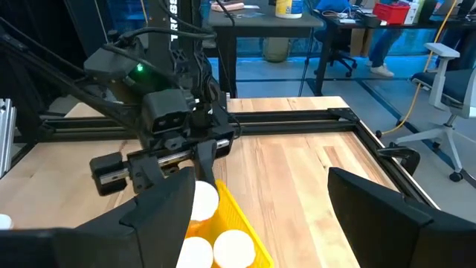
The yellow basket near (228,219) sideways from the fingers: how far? Left by 3.2 cm
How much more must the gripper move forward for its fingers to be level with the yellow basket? 18.6 cm
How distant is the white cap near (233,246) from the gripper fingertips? 18.9 cm
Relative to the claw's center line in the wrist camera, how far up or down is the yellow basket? Down by 18.1 cm
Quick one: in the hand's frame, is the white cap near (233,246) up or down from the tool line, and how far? Down by 15.4 cm
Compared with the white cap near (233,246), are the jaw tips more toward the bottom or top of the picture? Top
